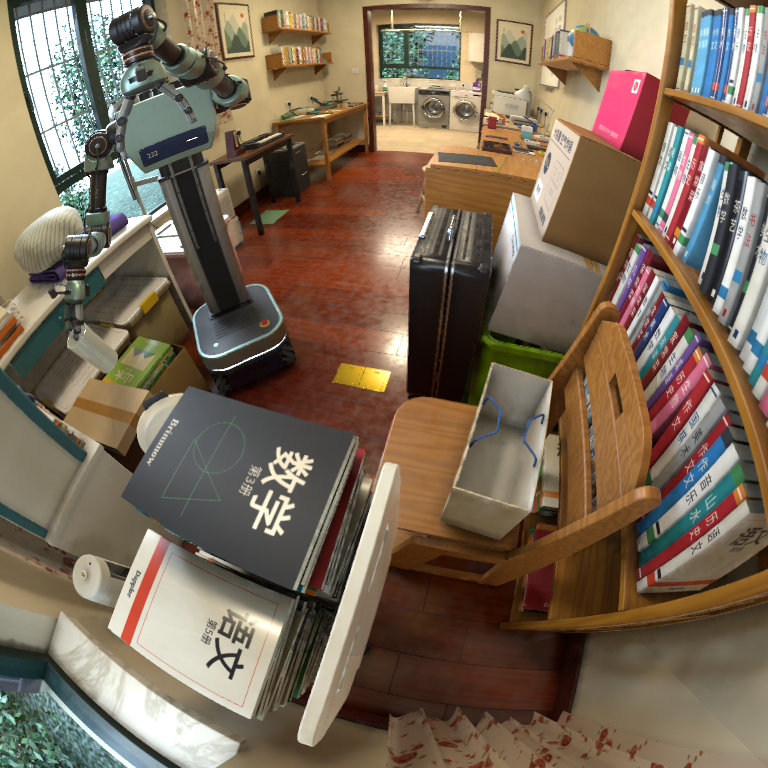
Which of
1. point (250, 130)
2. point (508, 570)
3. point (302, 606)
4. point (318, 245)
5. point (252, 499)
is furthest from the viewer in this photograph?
point (250, 130)

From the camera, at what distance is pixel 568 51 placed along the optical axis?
1.16 metres

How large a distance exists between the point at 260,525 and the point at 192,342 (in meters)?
1.78

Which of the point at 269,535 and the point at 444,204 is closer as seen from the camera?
the point at 269,535

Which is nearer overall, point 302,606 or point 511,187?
point 302,606

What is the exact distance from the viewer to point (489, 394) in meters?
0.79

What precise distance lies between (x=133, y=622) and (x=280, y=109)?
4288 mm

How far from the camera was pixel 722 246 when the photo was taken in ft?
0.98

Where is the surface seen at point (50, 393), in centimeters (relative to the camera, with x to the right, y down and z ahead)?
(-155.9, 4.4, 109.1)

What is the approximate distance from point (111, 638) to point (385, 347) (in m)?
1.60

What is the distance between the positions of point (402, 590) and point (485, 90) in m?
4.95

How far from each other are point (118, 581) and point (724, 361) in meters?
1.21

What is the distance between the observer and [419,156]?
3961 millimetres

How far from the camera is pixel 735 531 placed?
23.0cm

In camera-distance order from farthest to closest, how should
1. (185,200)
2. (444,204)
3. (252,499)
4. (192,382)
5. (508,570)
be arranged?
(444,204)
(192,382)
(185,200)
(508,570)
(252,499)

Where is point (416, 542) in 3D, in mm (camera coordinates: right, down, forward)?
(71, 347, 705)

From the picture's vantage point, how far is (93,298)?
1.51m

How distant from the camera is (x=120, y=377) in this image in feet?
3.80

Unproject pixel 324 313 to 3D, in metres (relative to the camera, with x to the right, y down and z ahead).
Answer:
(-0.328, -0.388, 1.868)

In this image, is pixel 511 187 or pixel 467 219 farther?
pixel 511 187

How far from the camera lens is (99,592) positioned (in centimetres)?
50.2

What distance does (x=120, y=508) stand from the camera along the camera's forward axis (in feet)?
2.58

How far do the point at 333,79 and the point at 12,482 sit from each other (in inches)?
206.02
